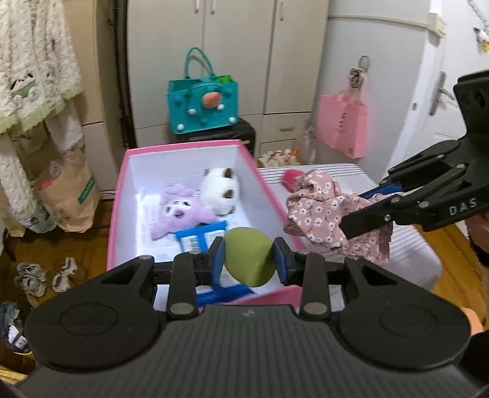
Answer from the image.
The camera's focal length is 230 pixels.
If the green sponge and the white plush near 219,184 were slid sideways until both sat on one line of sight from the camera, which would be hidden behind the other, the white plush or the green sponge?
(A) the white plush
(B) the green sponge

A

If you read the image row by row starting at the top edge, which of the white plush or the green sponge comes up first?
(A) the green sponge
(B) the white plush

B

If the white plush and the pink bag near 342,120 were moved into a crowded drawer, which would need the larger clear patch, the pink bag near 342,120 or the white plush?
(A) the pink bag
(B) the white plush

A

